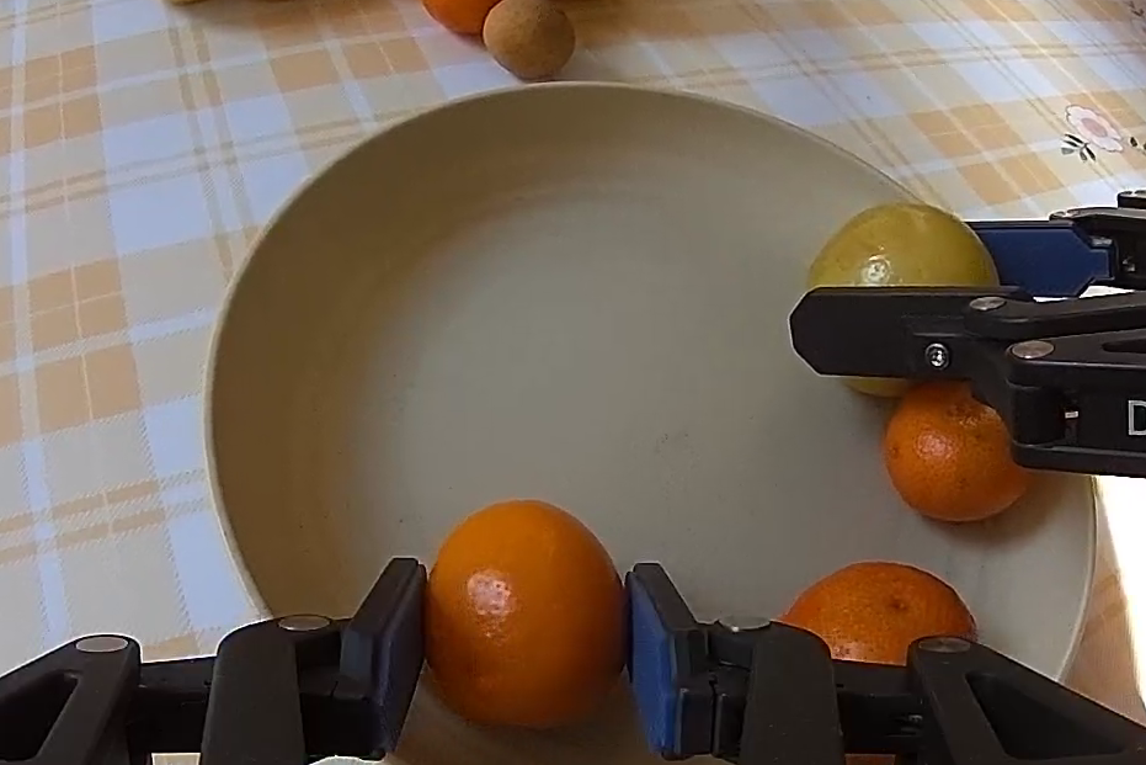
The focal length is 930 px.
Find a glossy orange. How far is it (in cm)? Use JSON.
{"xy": [526, 606], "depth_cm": 13.3}
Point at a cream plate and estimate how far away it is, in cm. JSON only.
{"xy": [533, 290], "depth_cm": 22.6}
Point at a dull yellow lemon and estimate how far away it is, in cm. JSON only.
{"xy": [895, 245], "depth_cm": 19.4}
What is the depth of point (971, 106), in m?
0.321
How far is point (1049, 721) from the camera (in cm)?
7.6
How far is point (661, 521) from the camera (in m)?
0.193
